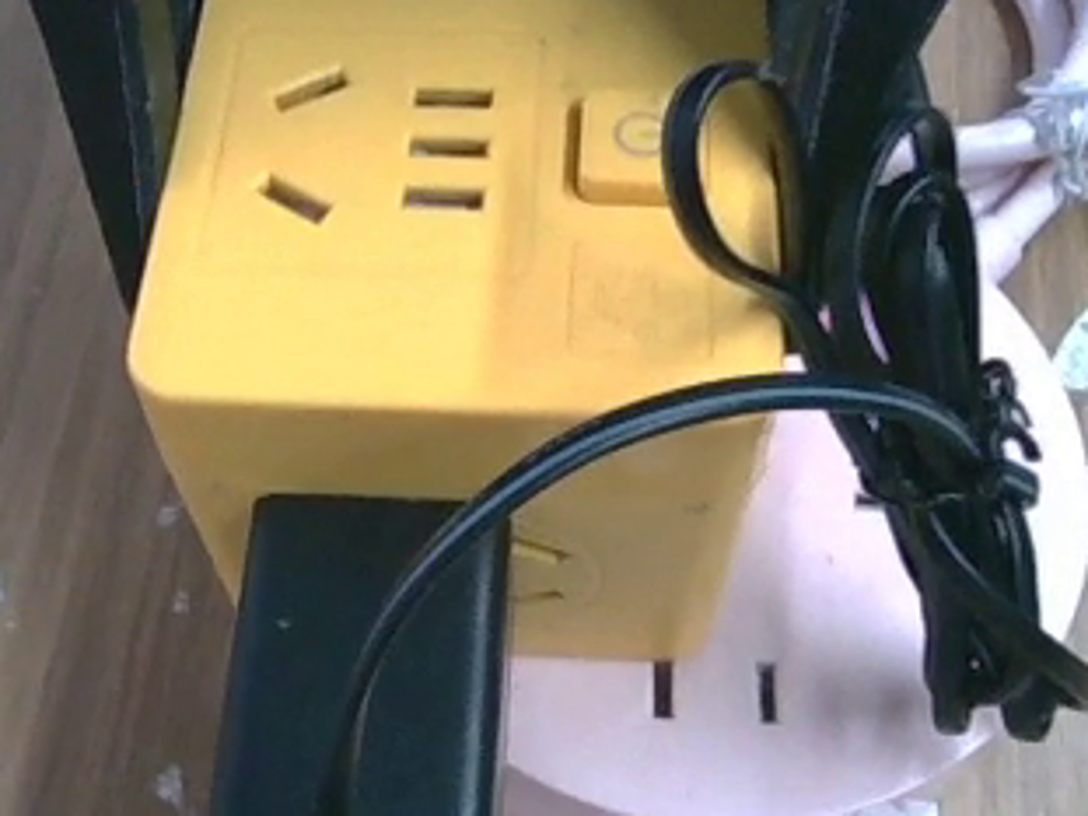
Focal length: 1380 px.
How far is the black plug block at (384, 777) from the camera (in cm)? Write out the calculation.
Real size ≈ 2.4 cm
Endpoints: (220, 768), (499, 784)
Apparent size = √((499 − 220)² + (784 − 768)²) = 279 px
Depth = focal length × real size / apparent size = 1380 × 2.4 / 279 = 11.9 cm
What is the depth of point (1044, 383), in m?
0.190
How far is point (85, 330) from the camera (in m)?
0.228
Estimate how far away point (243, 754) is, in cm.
12.0
